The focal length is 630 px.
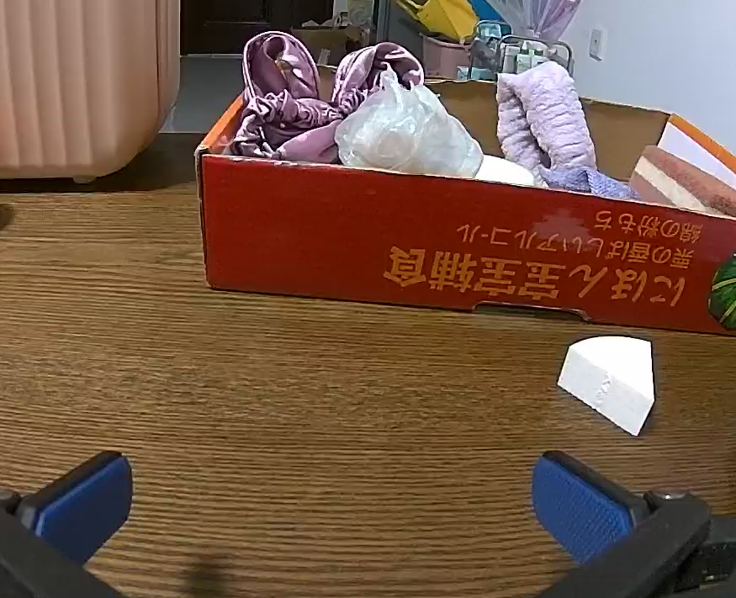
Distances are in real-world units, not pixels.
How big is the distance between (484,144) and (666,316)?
0.237 meters

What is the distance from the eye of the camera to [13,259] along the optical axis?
31.7cm

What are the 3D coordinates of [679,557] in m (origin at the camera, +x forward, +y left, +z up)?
(0.078, -0.046, -0.037)

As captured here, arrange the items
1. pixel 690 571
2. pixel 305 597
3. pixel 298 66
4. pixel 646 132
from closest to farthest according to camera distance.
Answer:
pixel 690 571 → pixel 305 597 → pixel 298 66 → pixel 646 132

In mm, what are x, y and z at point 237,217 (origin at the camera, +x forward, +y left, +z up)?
(284, 60, 38)

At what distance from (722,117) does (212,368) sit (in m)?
1.222

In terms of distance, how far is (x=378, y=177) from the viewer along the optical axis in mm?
270

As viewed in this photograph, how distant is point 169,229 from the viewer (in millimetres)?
363

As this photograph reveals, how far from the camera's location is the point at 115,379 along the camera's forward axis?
0.802 ft

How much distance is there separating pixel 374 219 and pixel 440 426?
98mm

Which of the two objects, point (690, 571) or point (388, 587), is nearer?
point (690, 571)

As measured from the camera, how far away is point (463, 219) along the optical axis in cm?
28.1

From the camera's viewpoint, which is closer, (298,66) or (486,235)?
(486,235)

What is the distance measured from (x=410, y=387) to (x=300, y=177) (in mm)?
102

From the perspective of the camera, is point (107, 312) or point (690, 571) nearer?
point (690, 571)

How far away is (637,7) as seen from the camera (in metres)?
1.430

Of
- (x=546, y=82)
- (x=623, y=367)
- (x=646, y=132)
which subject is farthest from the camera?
(x=646, y=132)

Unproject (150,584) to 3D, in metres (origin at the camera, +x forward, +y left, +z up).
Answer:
(0.167, 0.064, -0.086)

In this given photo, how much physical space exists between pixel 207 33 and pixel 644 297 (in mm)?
4733

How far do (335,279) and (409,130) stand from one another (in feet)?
0.265

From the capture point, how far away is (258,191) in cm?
27.6

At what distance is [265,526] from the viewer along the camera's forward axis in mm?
193

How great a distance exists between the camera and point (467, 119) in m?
0.485
